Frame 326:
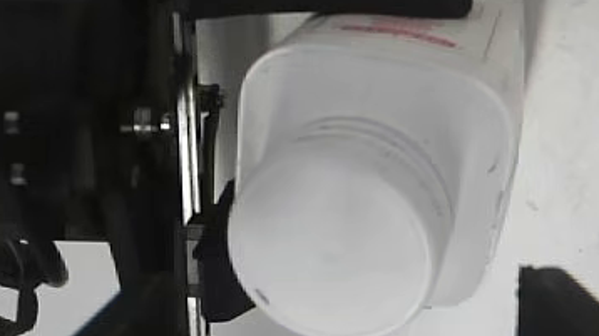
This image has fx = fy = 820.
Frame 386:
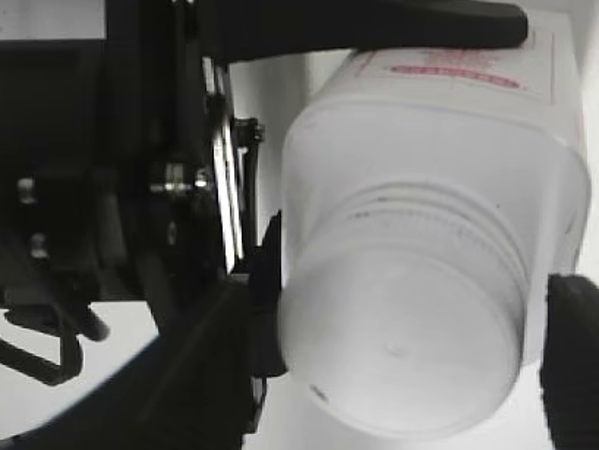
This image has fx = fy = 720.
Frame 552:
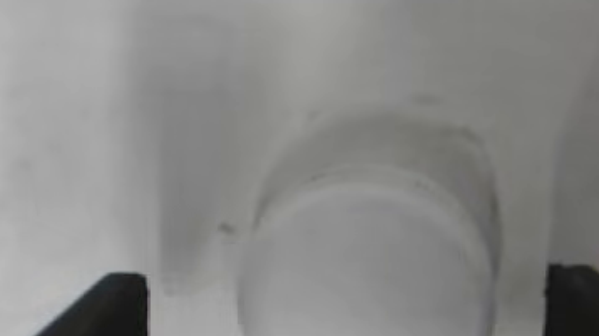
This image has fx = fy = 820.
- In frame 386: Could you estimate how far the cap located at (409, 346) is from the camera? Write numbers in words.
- Twelve centimetres
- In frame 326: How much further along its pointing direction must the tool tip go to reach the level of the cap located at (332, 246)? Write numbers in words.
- Three centimetres
